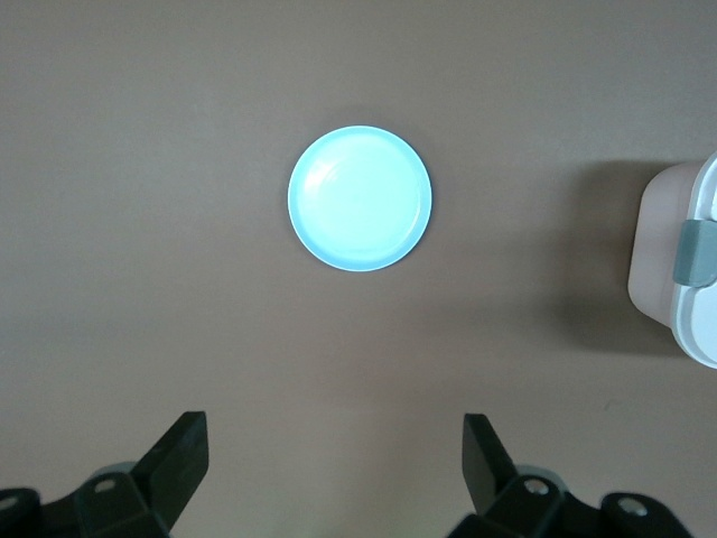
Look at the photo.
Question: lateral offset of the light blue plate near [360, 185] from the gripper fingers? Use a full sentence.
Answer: Relative to the jaws, the side-to-side position of the light blue plate is 0.7 cm right.

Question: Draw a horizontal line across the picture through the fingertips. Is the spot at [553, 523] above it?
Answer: No.

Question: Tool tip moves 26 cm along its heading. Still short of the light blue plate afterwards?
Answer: Yes.

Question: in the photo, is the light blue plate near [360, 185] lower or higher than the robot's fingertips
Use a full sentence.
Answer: The light blue plate near [360, 185] is higher in the photo.

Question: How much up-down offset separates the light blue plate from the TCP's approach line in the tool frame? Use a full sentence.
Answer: From the hand camera's perspective, the light blue plate is offset from the gripper centerline by 14.1 cm up.

